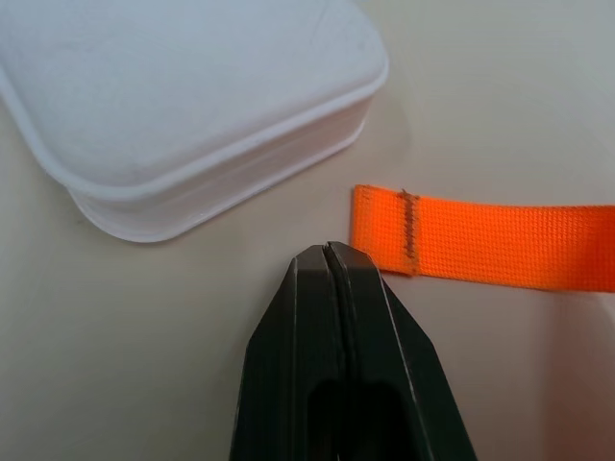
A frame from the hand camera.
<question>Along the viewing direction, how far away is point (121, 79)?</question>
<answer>3.2 inches</answer>
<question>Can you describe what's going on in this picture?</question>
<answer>A dark, tapered gripper points into the scene from the bottom, over a plain pale surface. A white rounded container sits at the upper left, and a bright orange woven strap stretches in from the right edge.</answer>
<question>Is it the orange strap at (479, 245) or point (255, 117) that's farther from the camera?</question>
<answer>The orange strap at (479, 245)</answer>
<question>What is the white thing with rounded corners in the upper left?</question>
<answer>It looks like a shallow white plastic container with a lid.</answer>
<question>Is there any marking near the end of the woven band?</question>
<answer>Yes, a line of dark stitching runs across it near its left end.</answer>
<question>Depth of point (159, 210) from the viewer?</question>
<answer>3.2 inches</answer>
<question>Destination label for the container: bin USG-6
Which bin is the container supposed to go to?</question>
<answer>Bin USG-6</answer>
